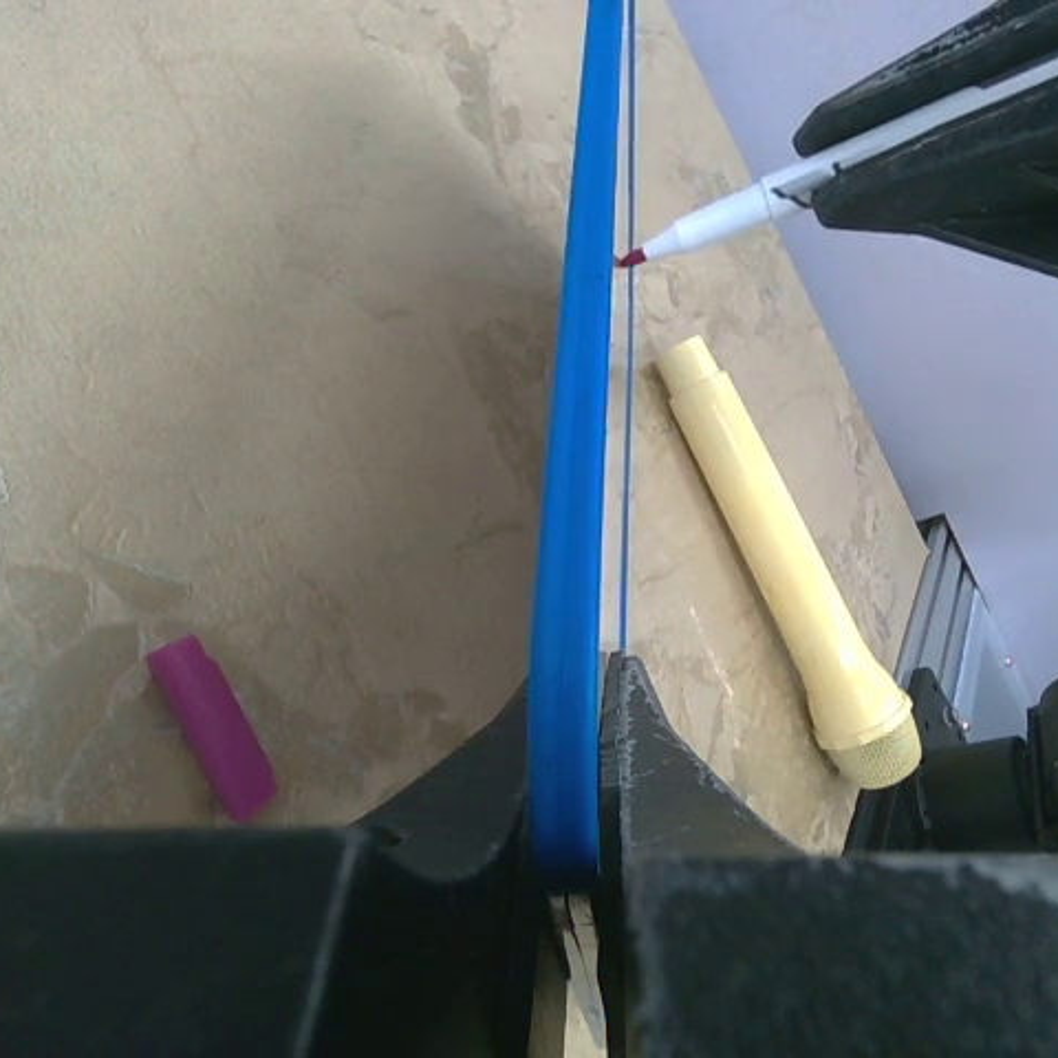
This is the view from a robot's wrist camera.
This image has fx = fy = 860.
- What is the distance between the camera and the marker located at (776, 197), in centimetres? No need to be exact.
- 18 cm
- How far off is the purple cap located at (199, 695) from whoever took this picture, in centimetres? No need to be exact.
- 19 cm
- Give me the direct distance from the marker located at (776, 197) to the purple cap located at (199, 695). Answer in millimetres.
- 164 mm
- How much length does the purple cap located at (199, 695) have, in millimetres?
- 41 mm
